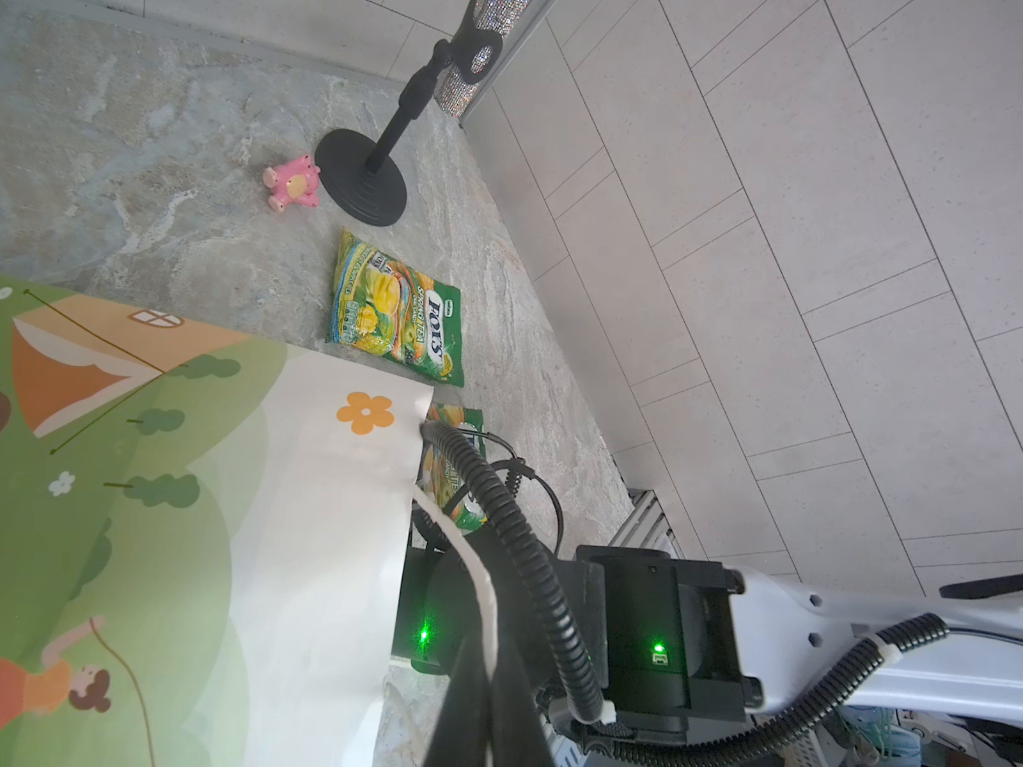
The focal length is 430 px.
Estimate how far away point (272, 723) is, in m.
0.140
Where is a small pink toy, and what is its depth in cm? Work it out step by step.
Location: (290, 179)
Endpoints: (273, 192), (318, 178)
Span in the image = sqrt((318 - 273)^2 + (192 - 178)^2) = 47 px
Real span: about 4.7 cm
Depth = focal length * real span / span in the image = 430 * 4.7 / 47 = 43.0 cm
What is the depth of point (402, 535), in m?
0.159
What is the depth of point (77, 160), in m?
0.339
